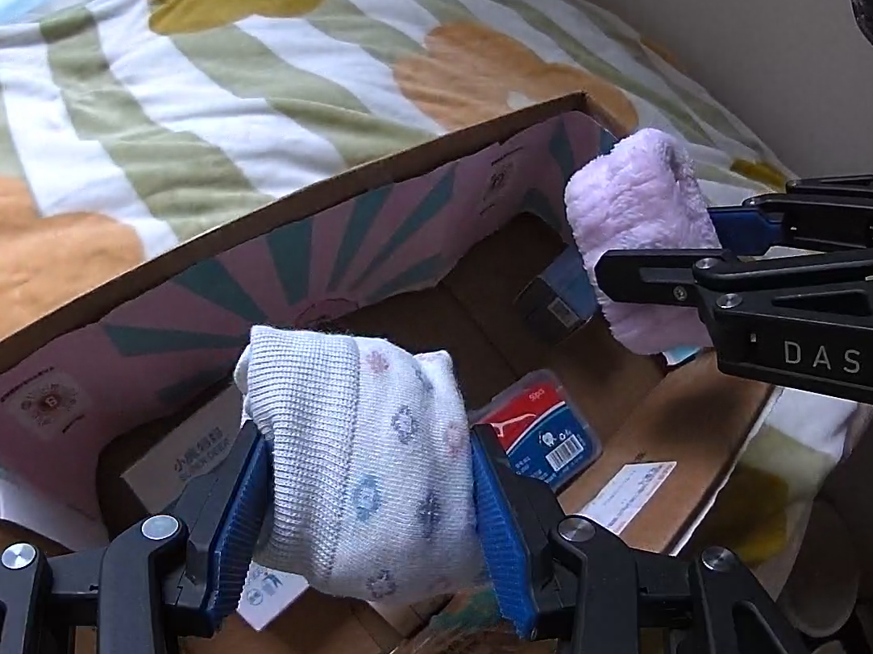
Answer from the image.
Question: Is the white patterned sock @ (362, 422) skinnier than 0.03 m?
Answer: No.

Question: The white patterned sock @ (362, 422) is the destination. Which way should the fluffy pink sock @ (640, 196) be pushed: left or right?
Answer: left

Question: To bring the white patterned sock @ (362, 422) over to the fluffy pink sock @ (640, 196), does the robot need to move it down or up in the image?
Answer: up

